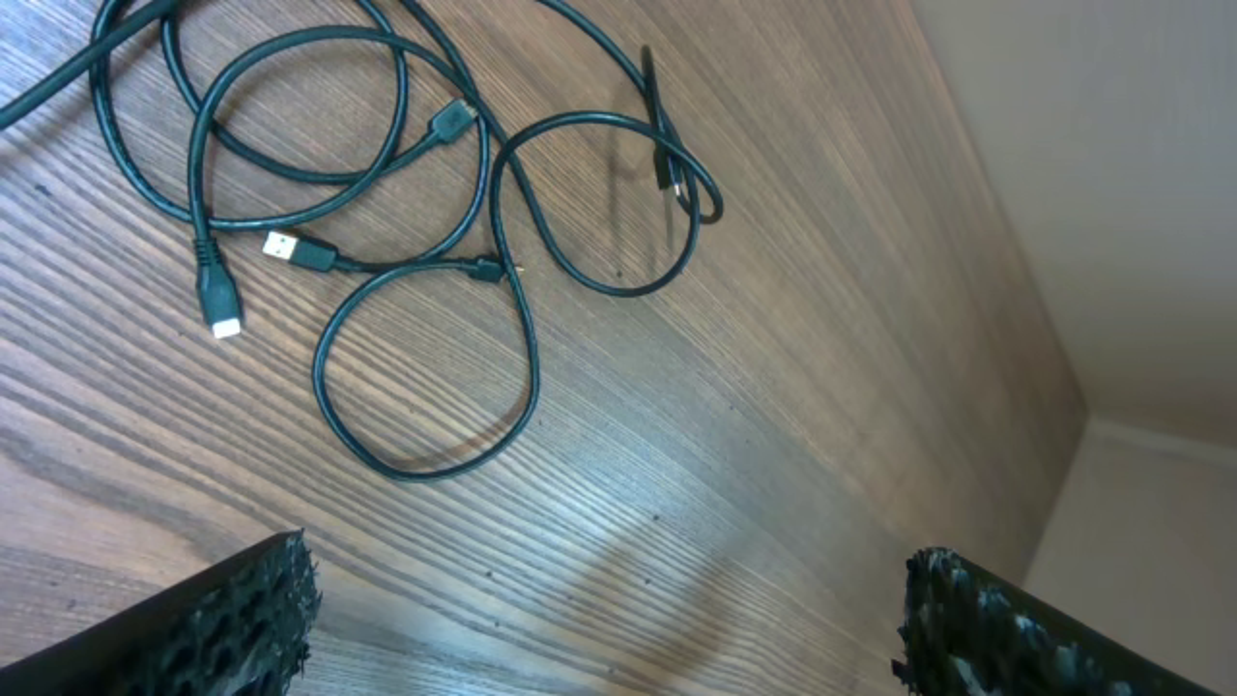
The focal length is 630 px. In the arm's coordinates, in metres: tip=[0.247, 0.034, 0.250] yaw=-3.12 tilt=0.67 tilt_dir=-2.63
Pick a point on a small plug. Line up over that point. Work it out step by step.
Small plug: at (217, 287)
Where the gripper would land: (311, 344)
Gap right in the picture ≈ -0.038 m
Gap up in the picture ≈ 0.031 m
Picture right, in the arm's axes = (cos(yaw), sin(yaw)) = (cos(-3.12), sin(-3.12)) = (-1.000, -0.022)
Picture up, in the arm's axes = (-sin(yaw), cos(yaw)) = (0.022, -1.000)
Move = gap right × picture right + gap up × picture up = -0.038 × (-1.000, -0.022) + 0.031 × (0.022, -1.000) = (0.039, -0.030) m
New position = tip + move = (0.247, 0.034) + (0.039, -0.030) = (0.286, 0.004) m
Distance to move = √(0.039² + (-0.030)²) = 0.049 m
Lined up before moving (within 0.02 m)? 0.049 ≥ 0.02, so no
